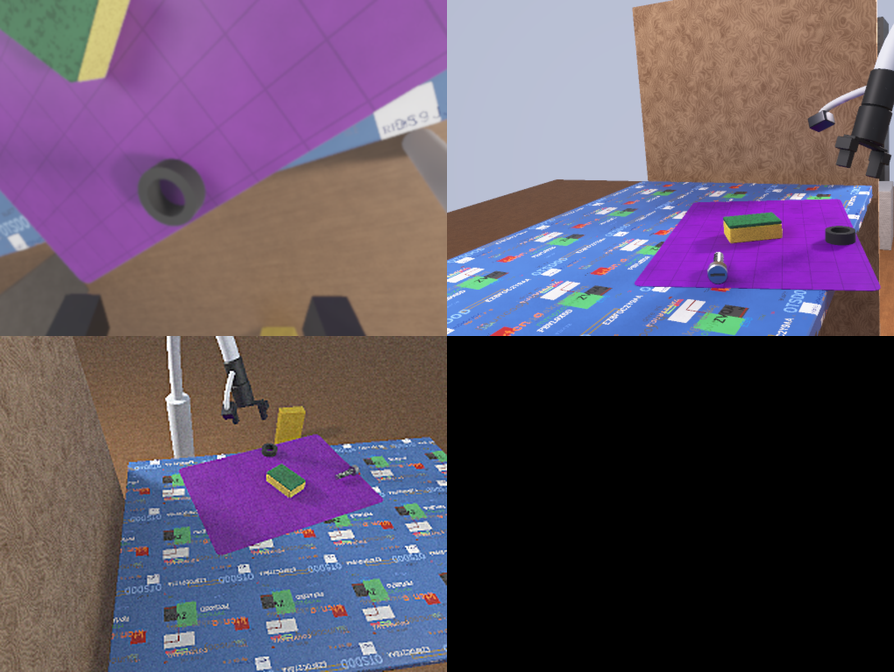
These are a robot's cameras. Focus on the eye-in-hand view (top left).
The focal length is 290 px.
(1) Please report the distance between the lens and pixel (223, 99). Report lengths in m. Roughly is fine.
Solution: 0.19 m.
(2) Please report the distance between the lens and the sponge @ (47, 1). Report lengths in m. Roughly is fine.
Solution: 0.17 m.
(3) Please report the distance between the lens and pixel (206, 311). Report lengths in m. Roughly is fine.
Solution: 1.60 m.
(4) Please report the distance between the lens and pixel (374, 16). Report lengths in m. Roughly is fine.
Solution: 0.15 m.
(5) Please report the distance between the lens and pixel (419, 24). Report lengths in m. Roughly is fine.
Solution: 0.15 m.
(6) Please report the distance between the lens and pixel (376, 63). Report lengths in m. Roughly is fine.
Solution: 0.16 m.
